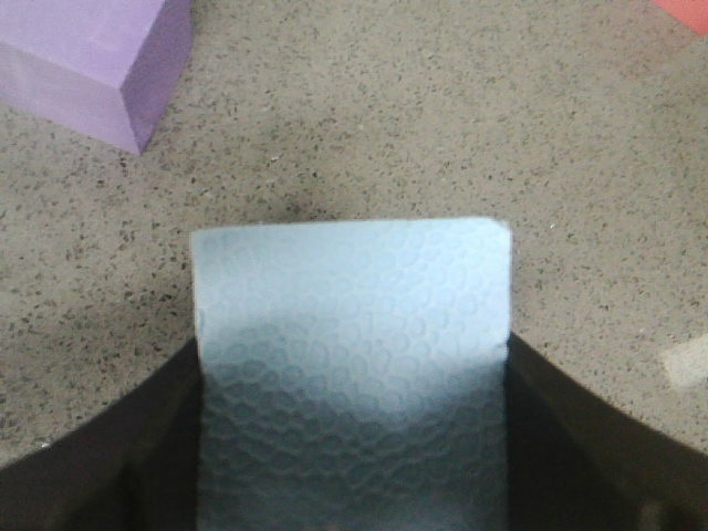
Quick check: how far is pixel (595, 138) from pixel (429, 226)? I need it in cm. 24 centimeters.
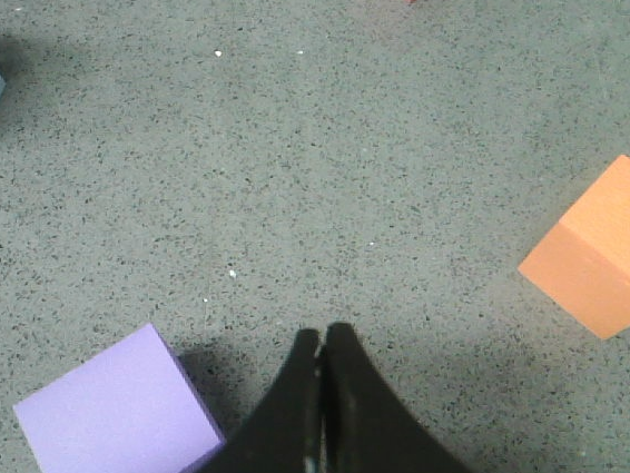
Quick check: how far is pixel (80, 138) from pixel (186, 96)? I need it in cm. 7 centimeters.
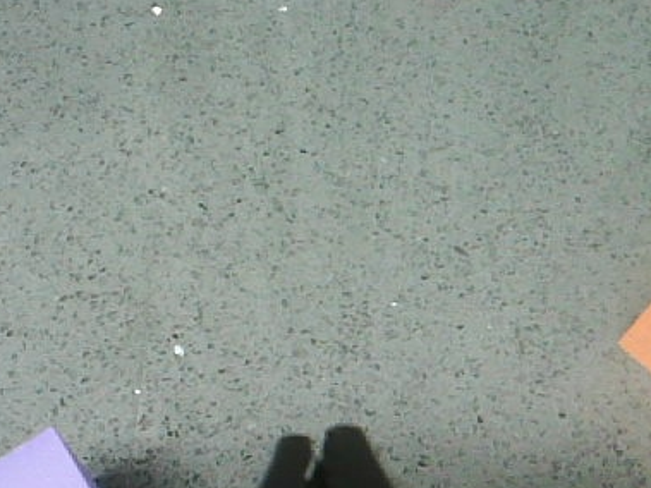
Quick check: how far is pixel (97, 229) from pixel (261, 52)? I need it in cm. 11 centimeters.
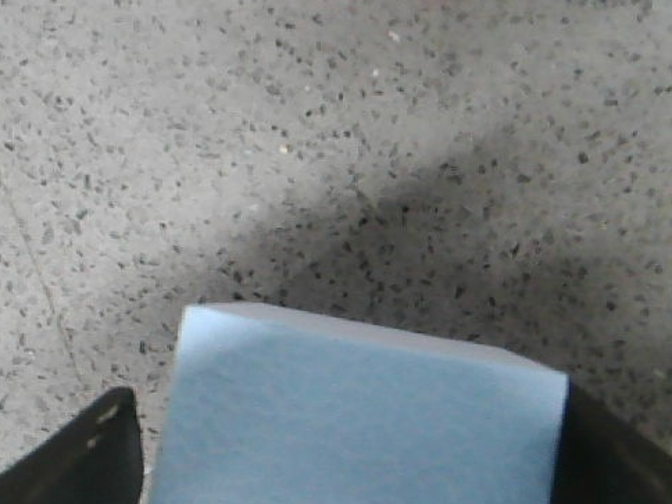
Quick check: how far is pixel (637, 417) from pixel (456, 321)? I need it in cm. 5 centimeters.
